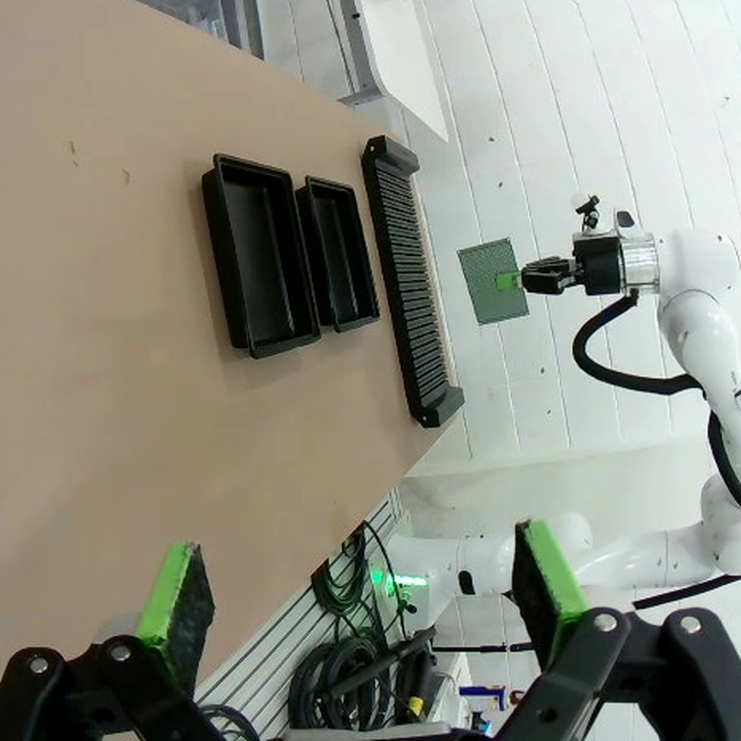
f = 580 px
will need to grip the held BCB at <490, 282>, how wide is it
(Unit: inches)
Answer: 2.9 inches.
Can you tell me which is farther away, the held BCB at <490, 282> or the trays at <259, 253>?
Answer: The held BCB.
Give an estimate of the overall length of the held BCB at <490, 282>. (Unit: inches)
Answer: 4.5 inches.
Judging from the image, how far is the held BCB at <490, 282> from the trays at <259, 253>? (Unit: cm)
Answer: 36.3 centimetres.
